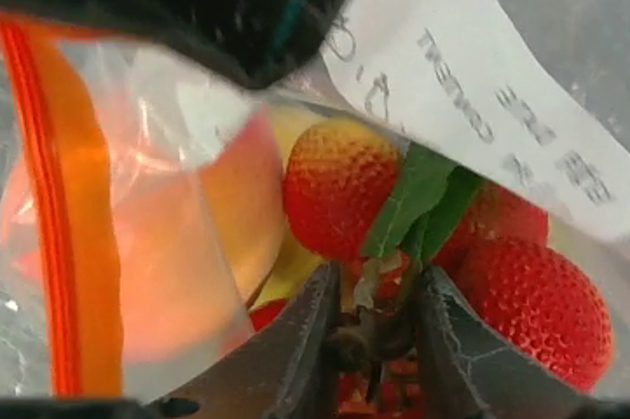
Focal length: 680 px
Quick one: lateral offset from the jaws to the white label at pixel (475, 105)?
right 1.9 cm
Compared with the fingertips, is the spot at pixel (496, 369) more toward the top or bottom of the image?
bottom
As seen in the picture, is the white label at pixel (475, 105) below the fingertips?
no
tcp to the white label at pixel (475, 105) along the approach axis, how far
1.5 cm
